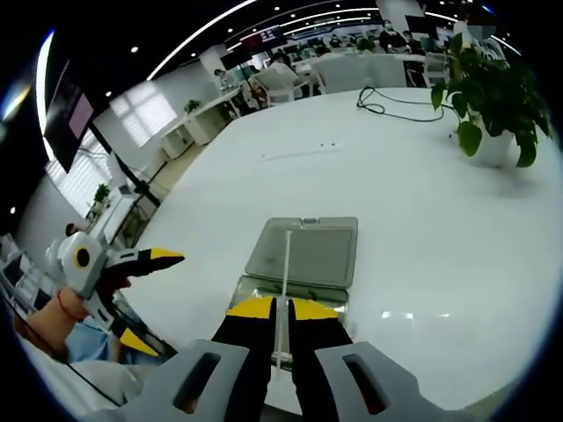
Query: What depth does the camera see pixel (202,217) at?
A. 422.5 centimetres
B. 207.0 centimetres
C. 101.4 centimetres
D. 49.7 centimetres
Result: D.
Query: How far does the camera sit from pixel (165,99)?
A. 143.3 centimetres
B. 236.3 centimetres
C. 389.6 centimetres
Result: C.
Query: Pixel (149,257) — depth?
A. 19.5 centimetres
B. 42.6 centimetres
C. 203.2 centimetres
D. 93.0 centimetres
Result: A.
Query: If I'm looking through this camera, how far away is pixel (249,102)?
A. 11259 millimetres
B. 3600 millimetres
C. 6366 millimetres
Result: B.
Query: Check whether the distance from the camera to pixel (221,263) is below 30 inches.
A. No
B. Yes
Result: B.
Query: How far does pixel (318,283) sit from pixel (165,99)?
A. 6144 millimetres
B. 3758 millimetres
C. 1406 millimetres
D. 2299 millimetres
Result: A.
